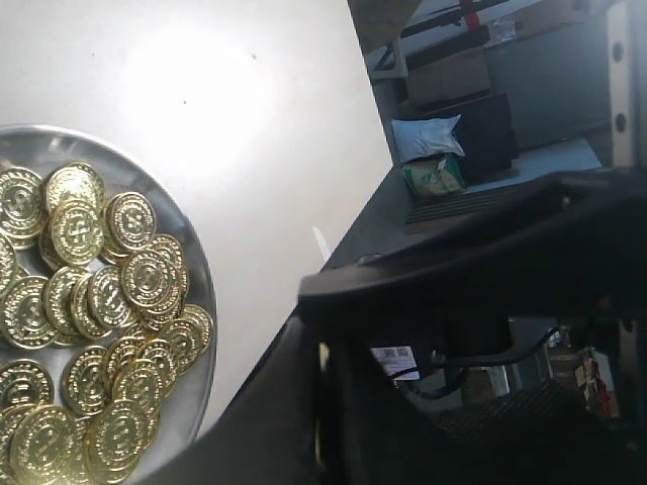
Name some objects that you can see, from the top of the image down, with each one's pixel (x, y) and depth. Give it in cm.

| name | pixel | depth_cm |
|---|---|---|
| white plastic bag | [418, 138] | 395.3 |
| round metal tray | [41, 150] | 25.0 |

